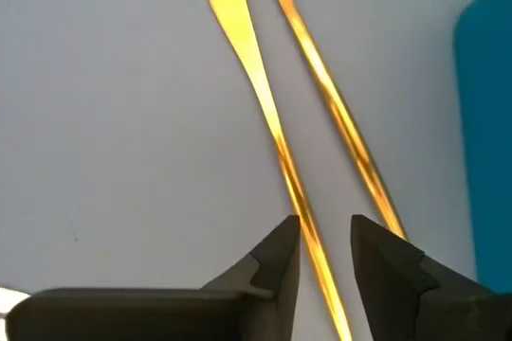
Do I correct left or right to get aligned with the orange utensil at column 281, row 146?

left

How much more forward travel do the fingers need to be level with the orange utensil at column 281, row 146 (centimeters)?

4

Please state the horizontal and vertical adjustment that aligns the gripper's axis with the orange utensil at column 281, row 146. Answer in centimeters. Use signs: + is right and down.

-2, -2

